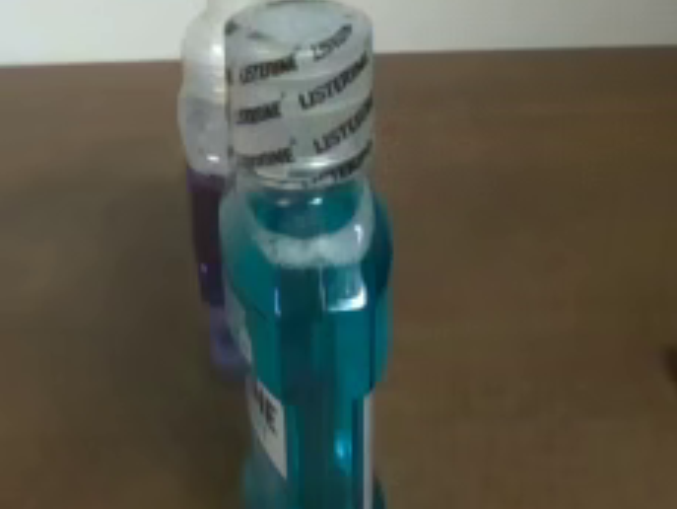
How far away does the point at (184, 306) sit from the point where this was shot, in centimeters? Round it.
41 centimeters
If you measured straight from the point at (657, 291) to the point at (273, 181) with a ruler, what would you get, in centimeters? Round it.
26 centimeters
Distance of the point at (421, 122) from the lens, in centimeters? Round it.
54 centimeters
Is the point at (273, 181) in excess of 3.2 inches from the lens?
yes
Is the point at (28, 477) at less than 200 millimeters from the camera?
no
